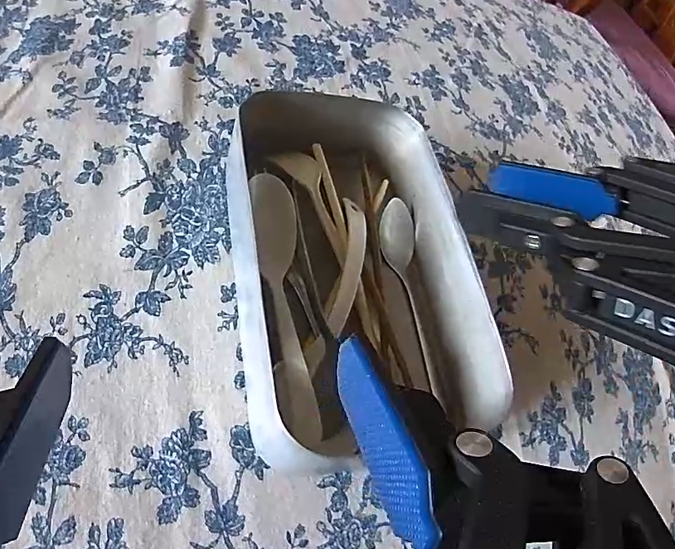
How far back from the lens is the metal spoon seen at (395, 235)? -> 315 mm.
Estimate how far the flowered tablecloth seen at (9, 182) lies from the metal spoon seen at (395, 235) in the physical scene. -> The distance is about 239 mm.
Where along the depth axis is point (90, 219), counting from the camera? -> Approximately 263 mm.
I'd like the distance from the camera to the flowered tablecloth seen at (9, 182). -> Looks like 254 mm.
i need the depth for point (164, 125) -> 311 mm from the camera.
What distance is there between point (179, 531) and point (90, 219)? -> I get 177 mm.
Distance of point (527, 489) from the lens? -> 79 mm, roughly.
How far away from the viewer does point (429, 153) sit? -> The depth is 306 mm.
